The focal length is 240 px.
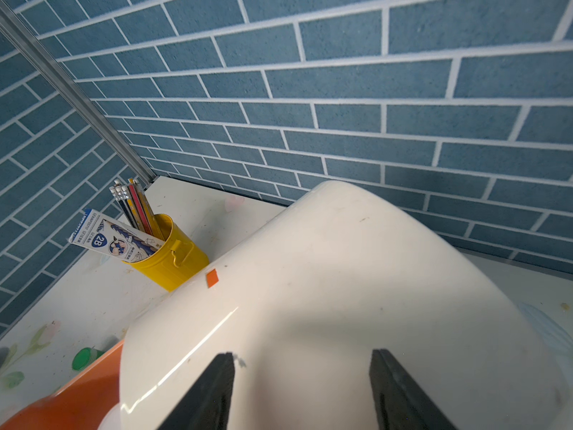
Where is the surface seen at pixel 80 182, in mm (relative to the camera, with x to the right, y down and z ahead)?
(-535, -78, 652)

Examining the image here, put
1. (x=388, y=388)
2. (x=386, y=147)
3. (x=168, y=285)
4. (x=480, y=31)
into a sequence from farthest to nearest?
(x=168, y=285)
(x=386, y=147)
(x=480, y=31)
(x=388, y=388)

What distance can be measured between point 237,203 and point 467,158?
438 mm

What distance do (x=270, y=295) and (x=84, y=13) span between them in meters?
0.535

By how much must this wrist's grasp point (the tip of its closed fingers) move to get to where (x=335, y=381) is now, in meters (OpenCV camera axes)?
(0.016, 0.010, 0.002)

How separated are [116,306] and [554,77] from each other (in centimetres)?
68.9

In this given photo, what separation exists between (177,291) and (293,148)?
0.969 ft

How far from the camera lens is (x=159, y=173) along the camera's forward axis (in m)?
0.764

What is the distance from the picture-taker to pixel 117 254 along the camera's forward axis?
36.5cm

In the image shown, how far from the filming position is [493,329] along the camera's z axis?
10.3 centimetres

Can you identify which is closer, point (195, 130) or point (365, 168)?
point (365, 168)

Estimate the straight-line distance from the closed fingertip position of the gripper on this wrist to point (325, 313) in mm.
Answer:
24

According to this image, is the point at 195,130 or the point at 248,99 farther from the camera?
the point at 195,130

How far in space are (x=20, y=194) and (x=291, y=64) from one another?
673mm

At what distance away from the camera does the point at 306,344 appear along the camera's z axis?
10.4cm

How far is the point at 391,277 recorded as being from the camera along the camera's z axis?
0.114 metres

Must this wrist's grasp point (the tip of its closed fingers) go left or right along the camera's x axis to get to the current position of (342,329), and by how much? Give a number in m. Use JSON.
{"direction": "right", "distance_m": 0.021}

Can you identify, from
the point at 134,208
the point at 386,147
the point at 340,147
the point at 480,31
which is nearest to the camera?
the point at 480,31

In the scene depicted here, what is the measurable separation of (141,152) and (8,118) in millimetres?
244

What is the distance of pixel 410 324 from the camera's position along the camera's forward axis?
10.3 cm

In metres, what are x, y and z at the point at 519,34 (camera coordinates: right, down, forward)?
(0.182, -0.131, 0.185)

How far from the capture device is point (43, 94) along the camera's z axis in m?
0.567

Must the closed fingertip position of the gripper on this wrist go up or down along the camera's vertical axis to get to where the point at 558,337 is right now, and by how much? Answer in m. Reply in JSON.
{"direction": "down", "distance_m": 0.083}

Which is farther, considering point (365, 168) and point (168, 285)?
point (168, 285)

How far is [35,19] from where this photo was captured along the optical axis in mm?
476

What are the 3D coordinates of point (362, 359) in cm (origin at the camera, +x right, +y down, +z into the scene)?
(3.2, 5.7, 9.8)

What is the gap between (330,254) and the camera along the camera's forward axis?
0.130m
